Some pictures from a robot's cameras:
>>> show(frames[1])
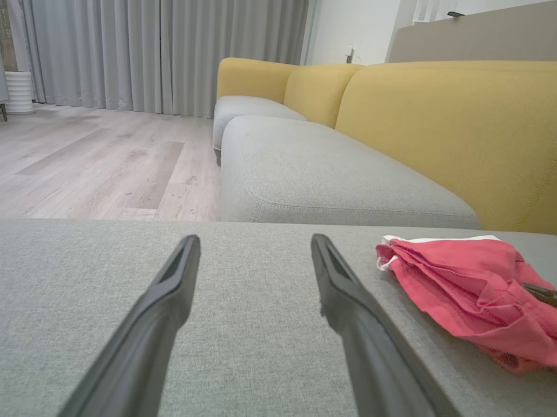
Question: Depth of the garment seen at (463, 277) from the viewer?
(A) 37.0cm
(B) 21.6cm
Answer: (B)

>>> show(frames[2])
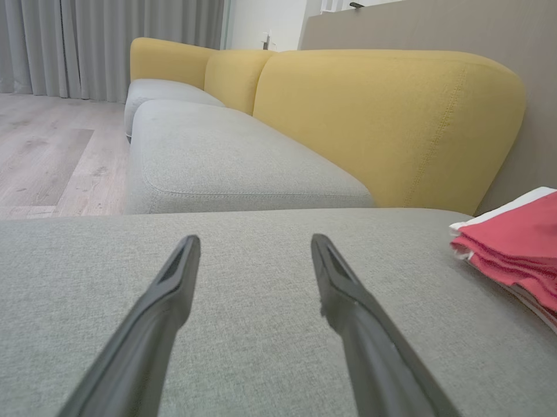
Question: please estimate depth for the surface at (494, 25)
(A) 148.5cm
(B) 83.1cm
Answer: (B)

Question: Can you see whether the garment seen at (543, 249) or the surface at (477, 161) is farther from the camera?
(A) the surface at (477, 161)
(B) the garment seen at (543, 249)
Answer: (A)

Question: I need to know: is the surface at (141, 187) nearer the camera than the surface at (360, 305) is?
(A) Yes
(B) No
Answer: (B)

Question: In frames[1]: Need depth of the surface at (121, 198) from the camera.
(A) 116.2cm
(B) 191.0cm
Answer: (A)

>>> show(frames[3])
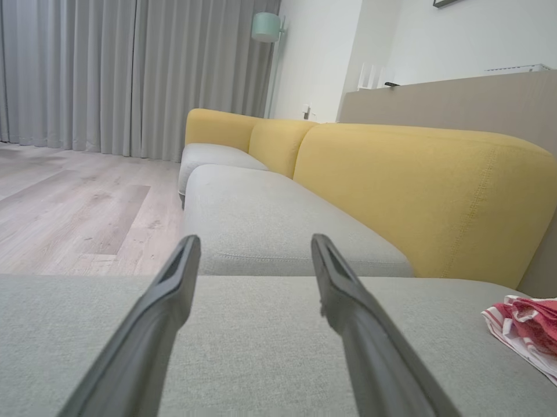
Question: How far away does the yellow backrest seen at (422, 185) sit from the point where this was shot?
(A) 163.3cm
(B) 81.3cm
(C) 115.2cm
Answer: (B)

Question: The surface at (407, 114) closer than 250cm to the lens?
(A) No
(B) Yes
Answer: (B)

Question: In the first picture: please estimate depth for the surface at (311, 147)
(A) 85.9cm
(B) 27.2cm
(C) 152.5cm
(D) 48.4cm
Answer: (A)

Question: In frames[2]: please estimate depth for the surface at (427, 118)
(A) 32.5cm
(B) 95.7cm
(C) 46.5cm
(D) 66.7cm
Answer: (D)

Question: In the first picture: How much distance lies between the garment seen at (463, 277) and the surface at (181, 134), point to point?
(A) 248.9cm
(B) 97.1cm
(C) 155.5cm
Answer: (A)

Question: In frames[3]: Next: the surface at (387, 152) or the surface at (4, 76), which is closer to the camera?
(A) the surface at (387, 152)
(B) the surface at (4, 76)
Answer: (A)

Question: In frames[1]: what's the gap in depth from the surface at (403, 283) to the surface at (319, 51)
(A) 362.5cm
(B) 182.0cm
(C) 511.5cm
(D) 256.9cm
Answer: (D)

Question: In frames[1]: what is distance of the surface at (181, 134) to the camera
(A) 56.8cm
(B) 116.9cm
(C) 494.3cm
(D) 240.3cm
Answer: (D)

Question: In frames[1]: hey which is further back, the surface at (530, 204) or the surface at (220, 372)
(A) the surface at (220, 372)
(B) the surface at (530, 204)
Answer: (B)

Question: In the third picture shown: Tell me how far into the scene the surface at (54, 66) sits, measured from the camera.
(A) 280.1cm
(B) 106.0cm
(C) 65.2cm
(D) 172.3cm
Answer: (A)

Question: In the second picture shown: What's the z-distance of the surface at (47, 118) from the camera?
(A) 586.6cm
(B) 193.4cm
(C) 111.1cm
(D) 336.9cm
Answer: (B)

